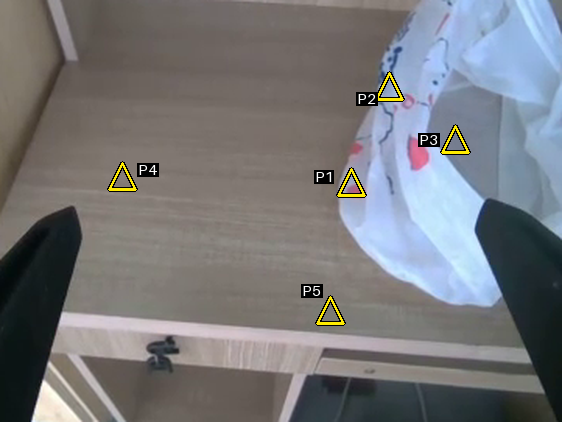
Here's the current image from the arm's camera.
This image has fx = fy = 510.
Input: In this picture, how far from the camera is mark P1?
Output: ~47.4cm
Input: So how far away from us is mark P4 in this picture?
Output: ~49.5cm
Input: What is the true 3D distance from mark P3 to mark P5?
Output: ~25.1cm
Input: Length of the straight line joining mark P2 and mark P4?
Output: ~26.6cm
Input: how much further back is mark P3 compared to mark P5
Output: ~13.7cm
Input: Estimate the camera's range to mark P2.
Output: ~49.5cm
